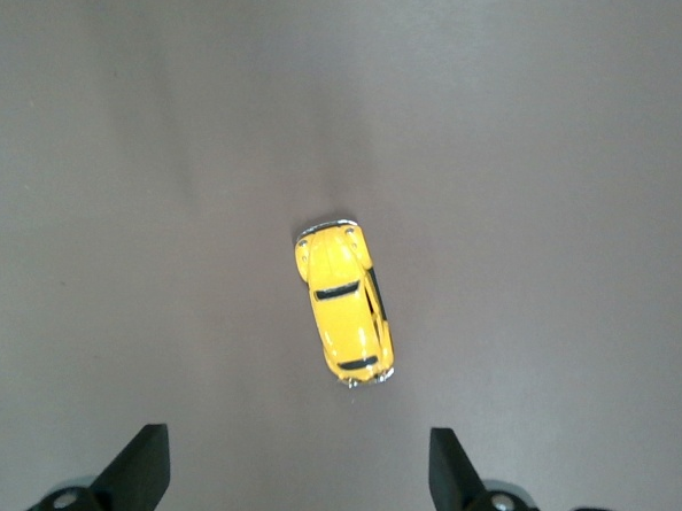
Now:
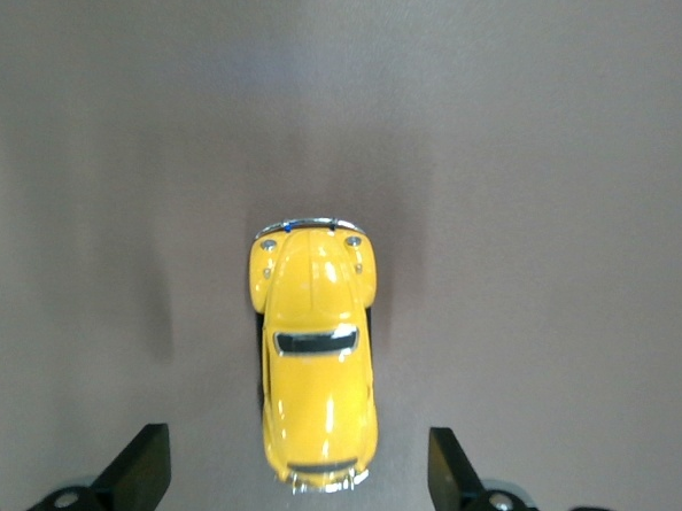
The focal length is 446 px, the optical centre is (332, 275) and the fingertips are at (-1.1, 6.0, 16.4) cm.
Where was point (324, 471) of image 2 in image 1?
[360, 366]
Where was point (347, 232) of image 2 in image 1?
[346, 226]
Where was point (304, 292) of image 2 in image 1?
[326, 264]
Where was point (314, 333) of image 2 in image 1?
[335, 287]
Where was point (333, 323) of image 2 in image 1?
[345, 279]
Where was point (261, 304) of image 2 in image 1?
[306, 277]
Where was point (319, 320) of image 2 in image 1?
[337, 280]
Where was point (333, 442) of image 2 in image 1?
[360, 347]
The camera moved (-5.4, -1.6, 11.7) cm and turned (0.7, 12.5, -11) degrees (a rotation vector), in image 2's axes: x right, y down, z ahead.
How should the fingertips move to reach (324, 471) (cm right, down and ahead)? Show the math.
Match in image 1: (360, 366)
Lens distortion: small
Corrected for the turn = (360, 366) rotated by (-0.7, -12.5, 11) degrees = (244, 367)
Disparity in y = 367 - 471 = -104 px
Pixels from centre = 367 - 275 = 92 px
Depth = (focal length * move down - pixels from centre * move ahead) / disparity = (446 * (-1.6) - 92 * 11.7) / (-104) = (-713.6 - 1076.4) / (-104) = -1790 / (-104) = 17.2 cm
Right of the camera = (x - centre x) * depth / focal length = (324 - 332) * 17.2 / 446 = -0.3 cm
Down from the camera = (y - centre y) * depth / focal length = (471 - 275) * 17.2 / 446 = 7.6 cm
From the fingertips = (right, down, depth) - fingertips = (-0.3, 7.6, 17.2) - (-1.1, 6.0, 16.4) = (0.8, 1.6, 0.8) cm
If I closed now, would that point be between the fingertips? maybe
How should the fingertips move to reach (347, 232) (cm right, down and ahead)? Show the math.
Match in image 1: (346, 226)
Lens distortion: small
Corrected for the turn = (346, 226) rotated by (-0.7, -12.5, 11) degrees = (257, 225)
Disparity in x = 257 - 347 = -90 px
Pixels from centre = 257 - 332 = -75 px
Depth = (focal length * move right - pixels from centre * move ahead) / disparity = (446 * (-5.4) - (-75) * 11.7) / (-90) = (-2408.4 - (-877.5)) / (-90) = -1530.9 / (-90) = 17.0 cm
Right of the camera = (x - centre x) * depth / focal length = (347 - 332) * 17.0 / 446 = 0.6 cm
Down from the camera = (y - centre y) * depth / focal length = (232 - 275) * 17.0 / 446 = -1.6 cm
From the fingertips = (right, down, depth) - fingertips = (0.6, -1.6, 17.0) - (-1.1, 6.0, 16.4) = (1.7, -7.6, 0.6) cm
If I closed now, would that point be between the fingertips? no
